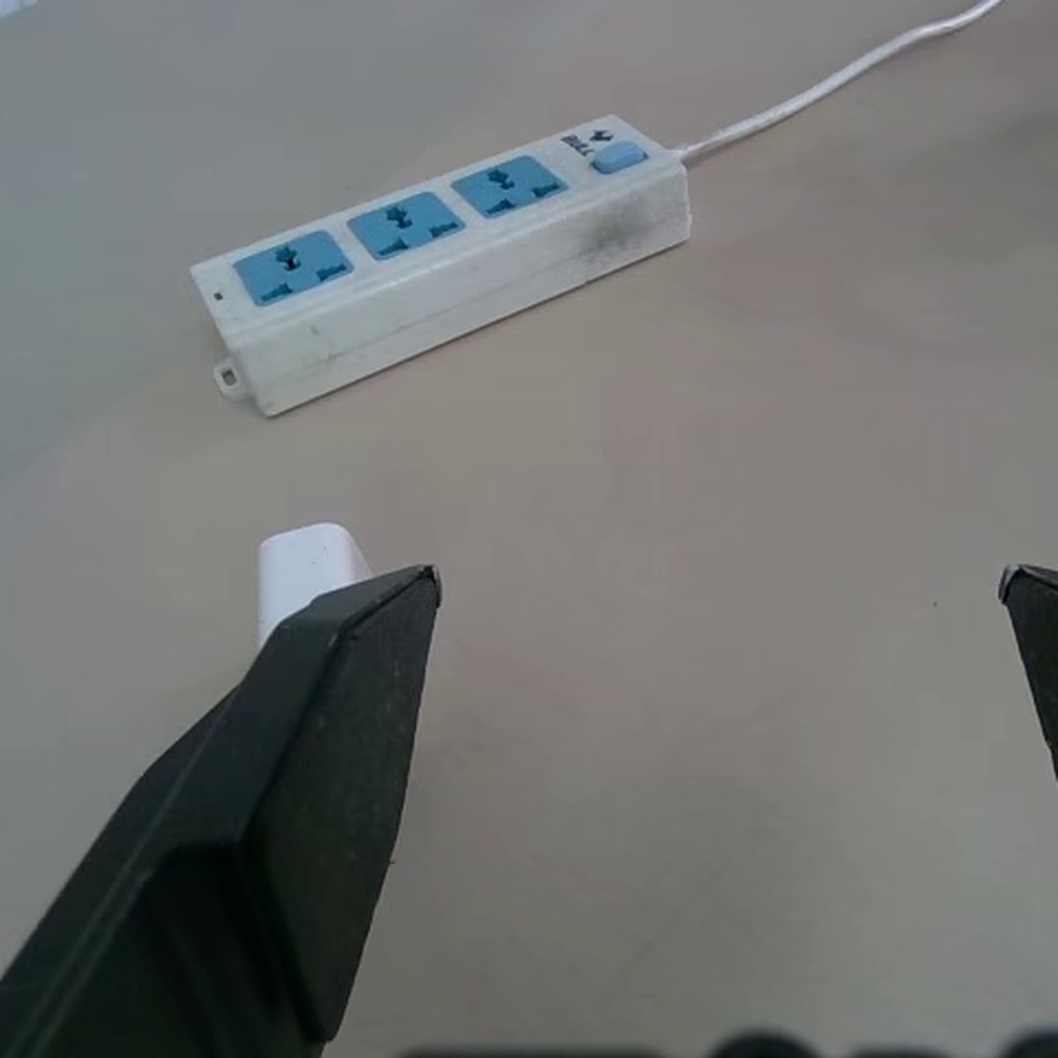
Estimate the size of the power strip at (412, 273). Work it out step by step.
Actual size ≈ 16.2 cm
Endpoints: (226, 343), (684, 172)
Apparent size = √((684 − 226)² + (343 − 172)²) = 489 px
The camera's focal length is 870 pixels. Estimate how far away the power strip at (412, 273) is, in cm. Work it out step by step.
Distance = focal length × actual size ÷ apparent size = 870 × 16.2 ÷ 489 = 28.8 cm
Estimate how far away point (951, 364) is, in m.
0.267
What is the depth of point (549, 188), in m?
0.299
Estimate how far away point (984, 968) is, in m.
0.155
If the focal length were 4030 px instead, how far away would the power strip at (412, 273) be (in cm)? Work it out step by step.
Distance = focal length × actual size ÷ apparent size = 4030 × 16.2 ÷ 489 = 133.5 cm
